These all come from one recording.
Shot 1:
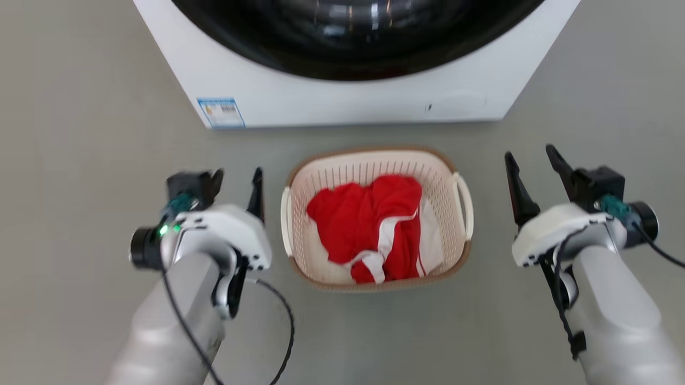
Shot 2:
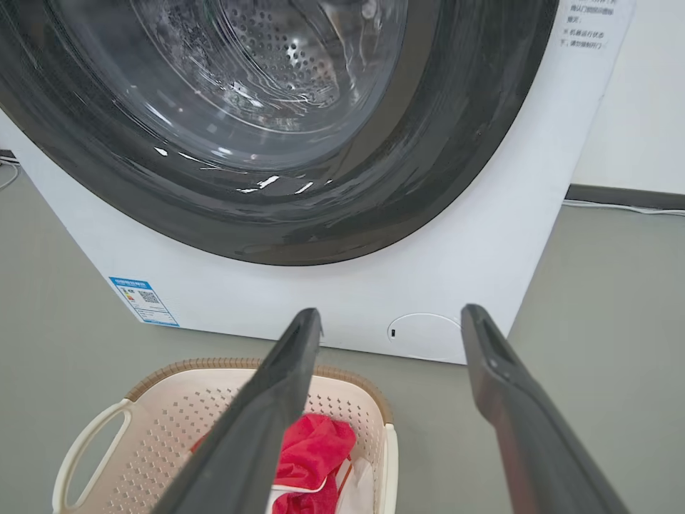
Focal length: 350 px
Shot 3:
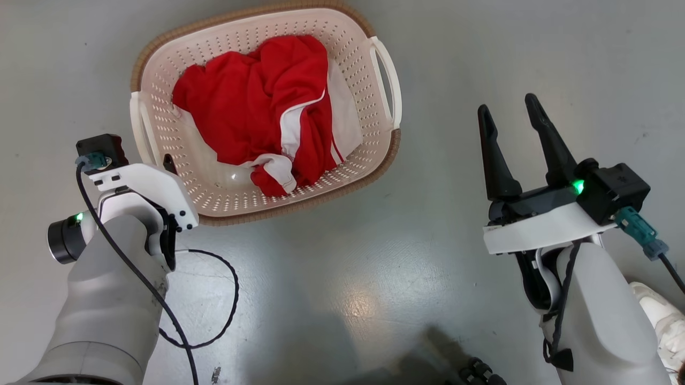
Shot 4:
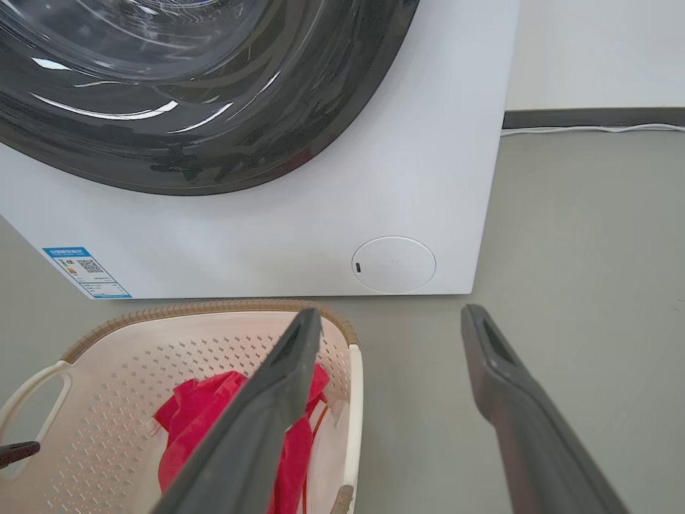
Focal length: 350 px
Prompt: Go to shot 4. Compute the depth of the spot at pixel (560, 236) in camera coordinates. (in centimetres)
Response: ~57.7 centimetres

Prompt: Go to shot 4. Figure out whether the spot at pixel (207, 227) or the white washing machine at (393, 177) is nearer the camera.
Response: the white washing machine at (393, 177)

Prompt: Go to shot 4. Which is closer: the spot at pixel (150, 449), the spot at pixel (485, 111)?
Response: the spot at pixel (485, 111)

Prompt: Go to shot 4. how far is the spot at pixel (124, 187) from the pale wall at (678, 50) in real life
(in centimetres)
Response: ~102.5 centimetres

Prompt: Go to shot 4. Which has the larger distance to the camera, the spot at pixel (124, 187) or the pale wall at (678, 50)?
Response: the pale wall at (678, 50)

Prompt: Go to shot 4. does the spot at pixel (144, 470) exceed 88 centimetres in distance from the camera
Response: no

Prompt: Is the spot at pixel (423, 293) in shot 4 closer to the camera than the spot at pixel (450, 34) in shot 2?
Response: no

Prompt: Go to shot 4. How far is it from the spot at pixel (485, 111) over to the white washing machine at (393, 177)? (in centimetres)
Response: ~11.1 centimetres

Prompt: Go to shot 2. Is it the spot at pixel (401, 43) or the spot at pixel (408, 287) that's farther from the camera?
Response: the spot at pixel (408, 287)

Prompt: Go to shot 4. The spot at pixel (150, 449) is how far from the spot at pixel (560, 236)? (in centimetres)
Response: ~67.9 centimetres

